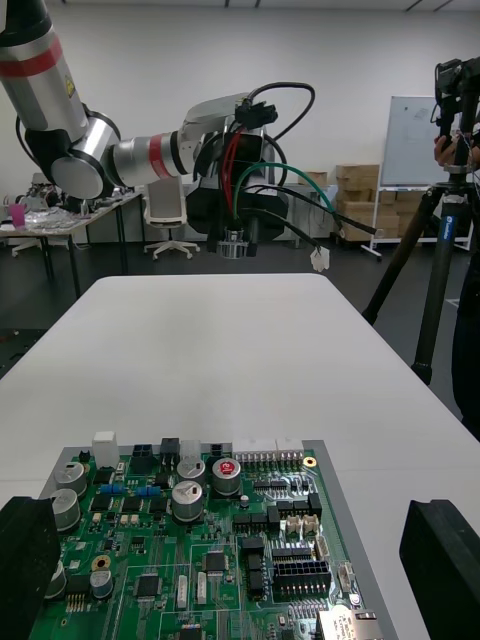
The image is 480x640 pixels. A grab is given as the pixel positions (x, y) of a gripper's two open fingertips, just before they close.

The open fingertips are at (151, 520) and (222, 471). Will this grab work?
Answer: No

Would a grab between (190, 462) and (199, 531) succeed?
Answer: Yes

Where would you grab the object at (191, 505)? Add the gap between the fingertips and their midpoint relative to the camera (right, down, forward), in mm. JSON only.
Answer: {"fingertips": [[151, 498], [226, 512]], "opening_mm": 47, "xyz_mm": [-28, 110, 234]}

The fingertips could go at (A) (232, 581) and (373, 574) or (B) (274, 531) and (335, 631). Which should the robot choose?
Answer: A

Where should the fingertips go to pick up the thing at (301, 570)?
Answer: [[227, 580], [379, 574]]

